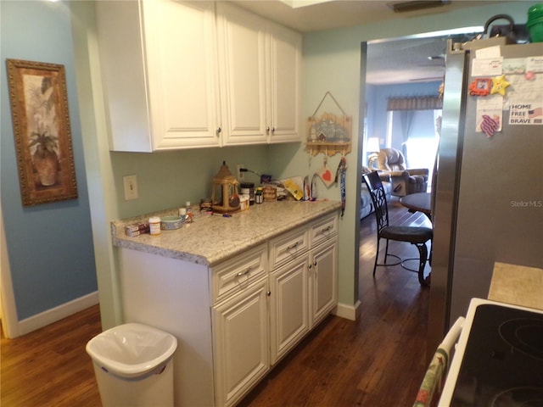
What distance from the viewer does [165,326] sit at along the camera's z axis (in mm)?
1845

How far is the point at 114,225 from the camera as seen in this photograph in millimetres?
1924

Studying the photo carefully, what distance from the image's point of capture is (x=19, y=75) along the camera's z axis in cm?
254

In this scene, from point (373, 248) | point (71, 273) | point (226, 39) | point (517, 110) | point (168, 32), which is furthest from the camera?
point (373, 248)

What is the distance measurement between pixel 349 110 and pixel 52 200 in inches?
88.3

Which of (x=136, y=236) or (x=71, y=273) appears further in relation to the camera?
(x=71, y=273)

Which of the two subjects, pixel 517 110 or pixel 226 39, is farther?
pixel 226 39

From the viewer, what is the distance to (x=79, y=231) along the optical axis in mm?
2998

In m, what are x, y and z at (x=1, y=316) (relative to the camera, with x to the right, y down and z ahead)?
(-1.97, 0.83, 2.78)

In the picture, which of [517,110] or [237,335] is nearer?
[517,110]

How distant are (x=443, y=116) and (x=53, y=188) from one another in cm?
262

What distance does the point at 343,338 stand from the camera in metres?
2.66

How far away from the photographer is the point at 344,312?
9.63 ft

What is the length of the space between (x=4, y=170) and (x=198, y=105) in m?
1.54

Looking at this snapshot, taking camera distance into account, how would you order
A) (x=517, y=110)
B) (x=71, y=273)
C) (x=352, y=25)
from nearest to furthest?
(x=517, y=110) → (x=352, y=25) → (x=71, y=273)

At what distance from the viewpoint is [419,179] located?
745 centimetres

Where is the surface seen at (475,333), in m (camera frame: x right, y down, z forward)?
(0.53, 0.34, 0.99)

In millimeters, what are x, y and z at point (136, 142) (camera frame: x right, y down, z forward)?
(-639, -291, 1802)

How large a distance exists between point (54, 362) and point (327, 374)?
1708 millimetres

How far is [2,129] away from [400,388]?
294cm

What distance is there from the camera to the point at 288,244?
86.4 inches

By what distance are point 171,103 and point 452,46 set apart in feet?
4.10

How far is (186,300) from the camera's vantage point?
1740 mm
